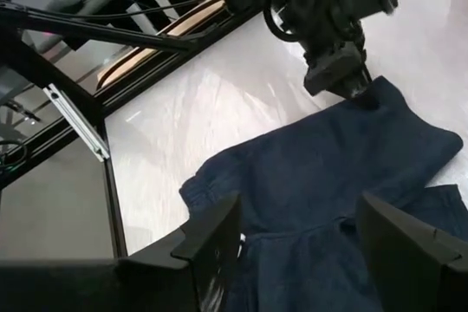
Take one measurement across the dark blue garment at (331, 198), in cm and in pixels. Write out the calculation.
Actual size: about 22.0 cm
Edges: (295, 122), (374, 289)
Size in the image = sqrt((374 - 295)^2 + (289 - 122)^2) = 185 px
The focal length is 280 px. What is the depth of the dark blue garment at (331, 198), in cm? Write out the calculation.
Distance from the camera = focal length * actual size / size in the image = 280 * 22.0 / 185 = 33.3 cm
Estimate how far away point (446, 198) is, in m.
0.282
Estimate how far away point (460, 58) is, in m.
0.369
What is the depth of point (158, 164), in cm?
46.6
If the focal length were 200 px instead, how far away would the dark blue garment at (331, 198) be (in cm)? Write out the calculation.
Distance from the camera = focal length * actual size / size in the image = 200 * 22.0 / 185 = 23.8 cm
